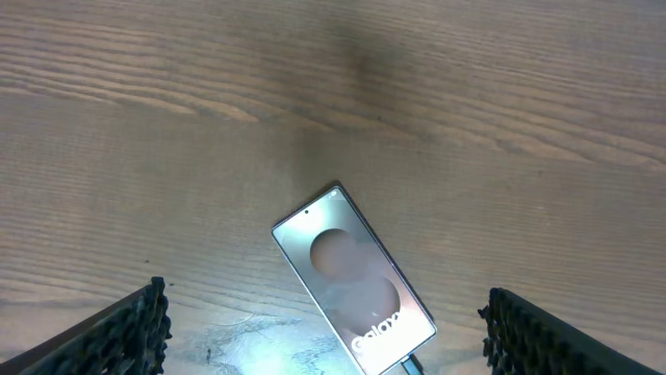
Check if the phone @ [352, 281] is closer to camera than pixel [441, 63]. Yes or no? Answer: yes
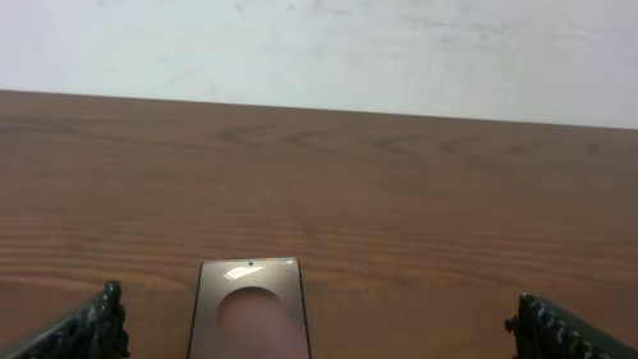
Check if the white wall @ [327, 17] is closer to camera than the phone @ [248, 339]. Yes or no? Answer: no
